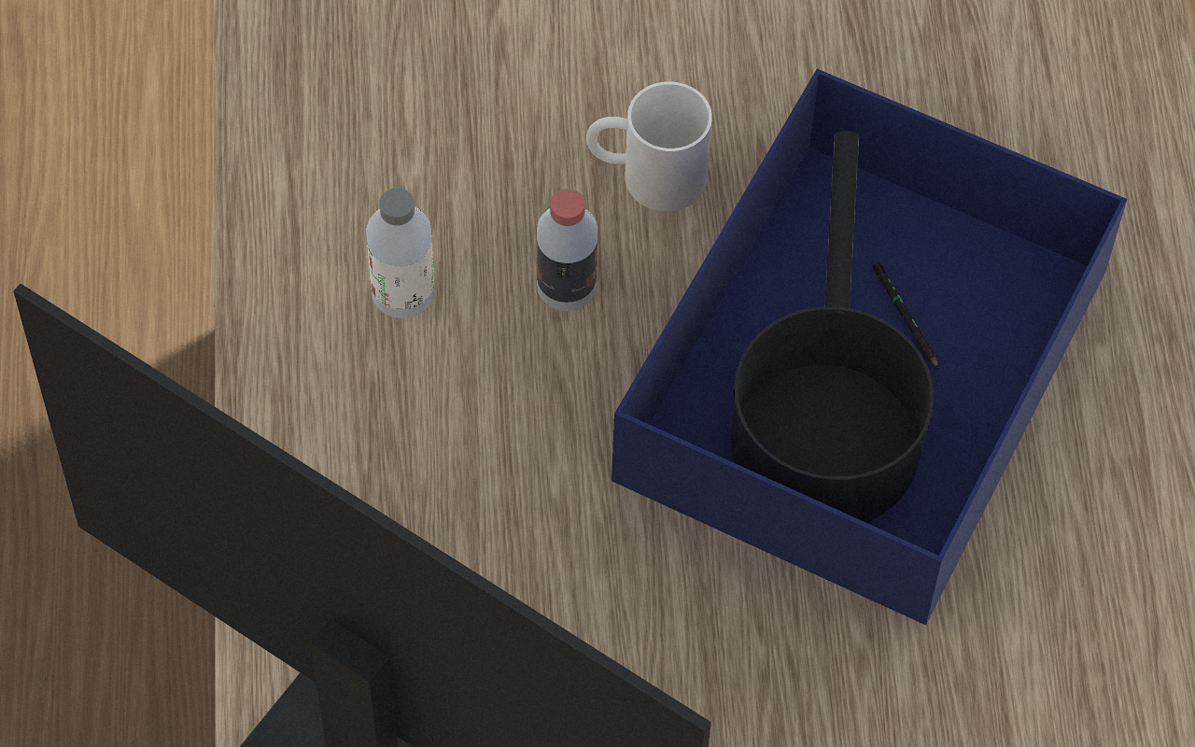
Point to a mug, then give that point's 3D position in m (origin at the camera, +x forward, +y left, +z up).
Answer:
[662, 146], at (2.913, -0.060, 0.210)

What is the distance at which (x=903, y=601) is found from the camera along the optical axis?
104.74 inches

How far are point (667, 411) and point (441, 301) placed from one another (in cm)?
23.2

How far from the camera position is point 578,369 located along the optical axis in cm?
279.6

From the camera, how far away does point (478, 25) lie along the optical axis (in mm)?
2984

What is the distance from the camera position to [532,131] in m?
2.924

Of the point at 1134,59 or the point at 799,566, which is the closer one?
the point at 799,566

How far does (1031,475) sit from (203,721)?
1.250 m

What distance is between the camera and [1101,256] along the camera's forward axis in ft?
9.024

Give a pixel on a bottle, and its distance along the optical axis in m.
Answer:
(400, 256), 2.732 m

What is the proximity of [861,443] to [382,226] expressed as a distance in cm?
45.9

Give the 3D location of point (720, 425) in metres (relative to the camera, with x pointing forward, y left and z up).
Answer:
(2.766, -0.108, -0.046)

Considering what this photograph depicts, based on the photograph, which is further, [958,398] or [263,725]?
[958,398]

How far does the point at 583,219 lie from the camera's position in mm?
2735

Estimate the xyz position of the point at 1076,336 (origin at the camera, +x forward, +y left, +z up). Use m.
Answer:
(2.821, -0.430, 0.033)

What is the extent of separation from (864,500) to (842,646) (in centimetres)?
12.5

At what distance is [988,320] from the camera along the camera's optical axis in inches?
111.21

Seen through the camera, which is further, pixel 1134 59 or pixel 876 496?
pixel 1134 59

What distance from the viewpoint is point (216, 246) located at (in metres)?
2.855
